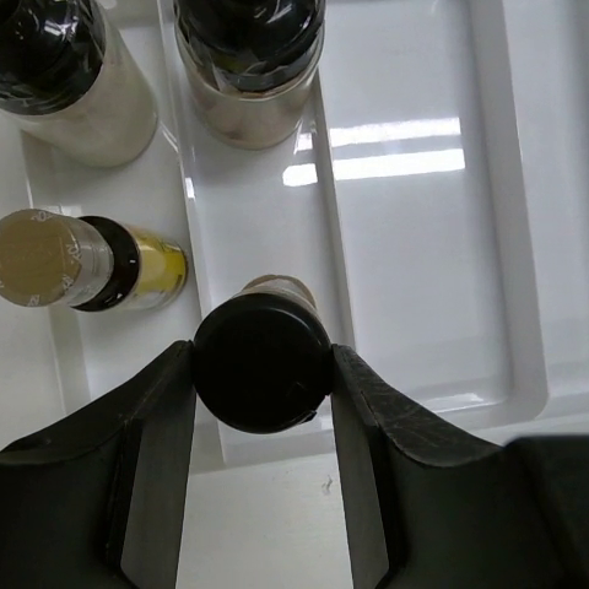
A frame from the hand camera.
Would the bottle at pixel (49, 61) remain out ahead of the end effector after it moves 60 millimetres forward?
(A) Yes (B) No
(A) Yes
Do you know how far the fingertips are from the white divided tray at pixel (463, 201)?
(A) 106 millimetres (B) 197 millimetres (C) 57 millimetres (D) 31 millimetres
(B) 197 millimetres
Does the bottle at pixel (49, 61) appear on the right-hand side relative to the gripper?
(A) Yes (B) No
(B) No
